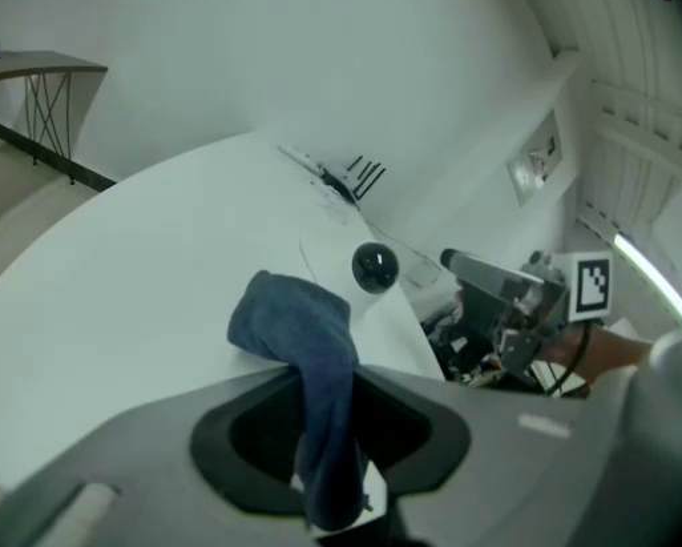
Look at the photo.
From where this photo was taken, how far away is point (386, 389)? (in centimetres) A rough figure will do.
8

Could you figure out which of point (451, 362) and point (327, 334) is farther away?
point (451, 362)

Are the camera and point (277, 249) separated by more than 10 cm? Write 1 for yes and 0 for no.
1

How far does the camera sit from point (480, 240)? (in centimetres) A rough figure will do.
128

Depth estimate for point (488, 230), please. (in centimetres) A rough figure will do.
124

